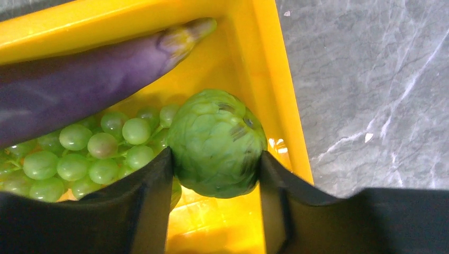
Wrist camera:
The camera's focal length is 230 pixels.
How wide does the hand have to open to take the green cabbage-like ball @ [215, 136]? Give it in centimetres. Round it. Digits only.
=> 5
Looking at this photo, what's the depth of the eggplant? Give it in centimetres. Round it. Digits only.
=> 13
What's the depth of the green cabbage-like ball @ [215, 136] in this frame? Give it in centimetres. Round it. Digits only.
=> 11
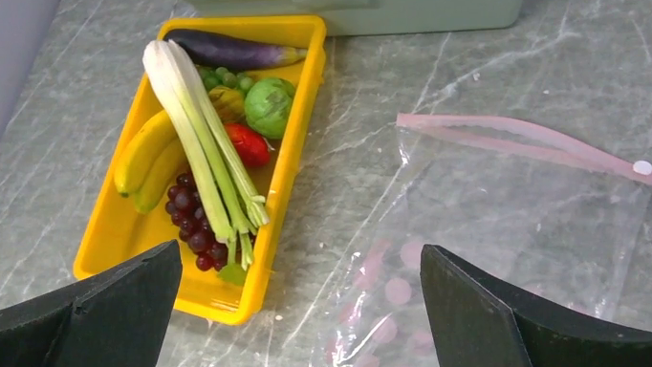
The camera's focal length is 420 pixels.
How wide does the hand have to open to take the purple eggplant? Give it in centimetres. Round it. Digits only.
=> 4
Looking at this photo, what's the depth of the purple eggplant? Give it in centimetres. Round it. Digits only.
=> 55
